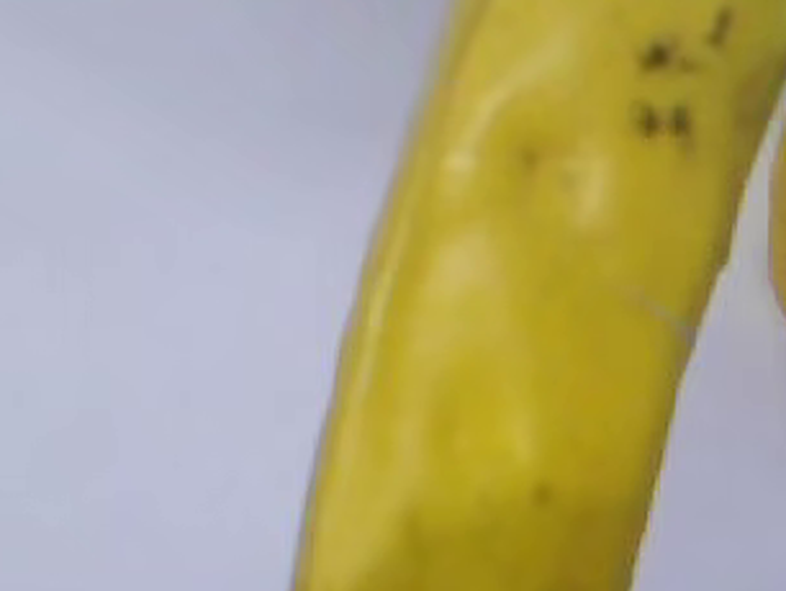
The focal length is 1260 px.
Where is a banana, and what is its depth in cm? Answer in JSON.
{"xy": [550, 247], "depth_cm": 10.4}
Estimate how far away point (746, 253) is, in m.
0.307
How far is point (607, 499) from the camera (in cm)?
10.7
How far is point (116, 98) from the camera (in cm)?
28.7
